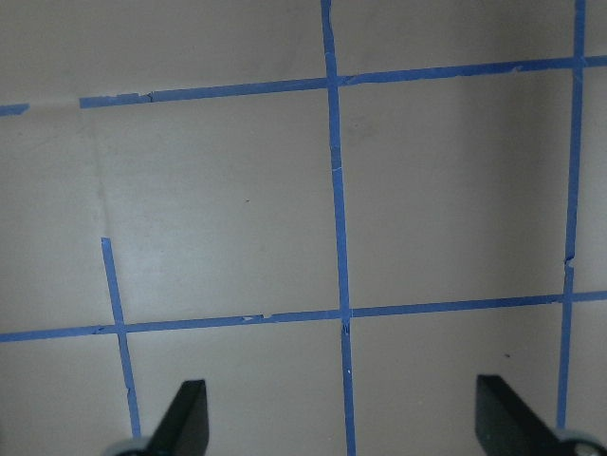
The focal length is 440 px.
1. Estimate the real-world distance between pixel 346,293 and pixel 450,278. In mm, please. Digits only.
113
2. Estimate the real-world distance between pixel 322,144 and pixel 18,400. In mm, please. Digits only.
452
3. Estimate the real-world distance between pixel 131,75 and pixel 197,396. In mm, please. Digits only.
380
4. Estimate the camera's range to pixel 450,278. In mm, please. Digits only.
473
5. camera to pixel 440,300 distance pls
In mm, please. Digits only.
478
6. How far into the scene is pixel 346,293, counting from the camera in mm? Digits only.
476
